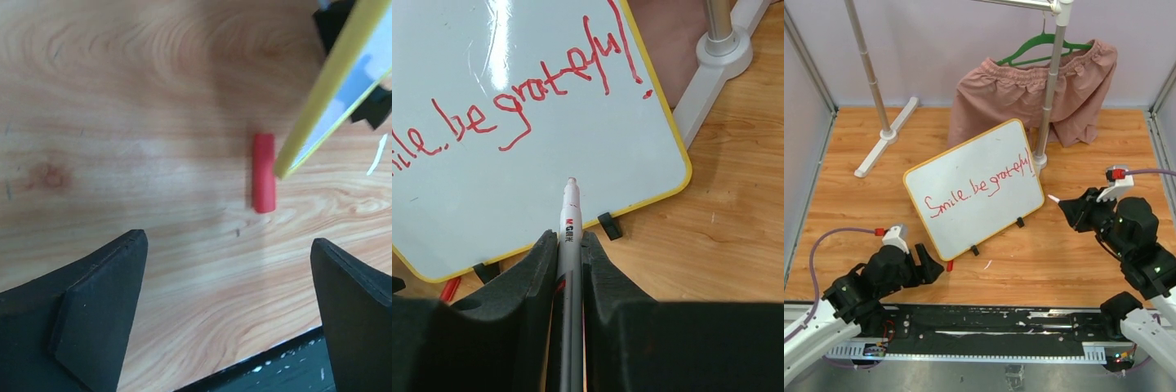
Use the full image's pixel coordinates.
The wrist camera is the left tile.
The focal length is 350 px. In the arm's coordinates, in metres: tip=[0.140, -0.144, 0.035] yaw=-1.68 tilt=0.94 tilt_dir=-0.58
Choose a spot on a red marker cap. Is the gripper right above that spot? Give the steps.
Red marker cap: pixel (262, 172)
Where the gripper would land: (193, 232)
Offset right in the image: about 0.036 m
Offset up in the image: about 0.031 m
Image right, in the arm's axes = (cos(yaw), sin(yaw)) = (cos(-1.68), sin(-1.68)) = (-0.109, -0.994)
Image up, in the arm's axes = (-sin(yaw), cos(yaw)) = (0.994, -0.109)
Move = offset right * image right + offset up * image up = 0.036 * (-0.109, -0.994) + 0.031 * (0.994, -0.109) = (0.027, -0.039) m
Target = tip + move = (0.140, -0.144) + (0.027, -0.039) = (0.167, -0.183) m
Distance to move = sqrt(0.027^2 + (-0.039)^2) = 0.047 m
Lined up (within 0.02 m)? 0.047 >= 0.02, so no
